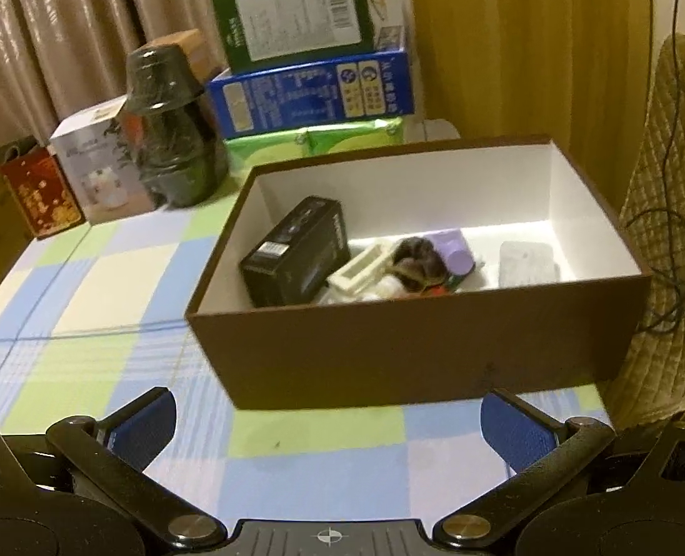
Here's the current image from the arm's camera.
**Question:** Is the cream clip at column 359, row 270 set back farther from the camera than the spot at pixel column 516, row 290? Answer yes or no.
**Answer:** Yes

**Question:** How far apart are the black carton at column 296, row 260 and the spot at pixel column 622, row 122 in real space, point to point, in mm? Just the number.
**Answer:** 793

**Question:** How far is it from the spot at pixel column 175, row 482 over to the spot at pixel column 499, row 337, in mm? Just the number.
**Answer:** 277

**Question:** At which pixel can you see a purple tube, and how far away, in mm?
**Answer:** column 452, row 251, 437 millimetres

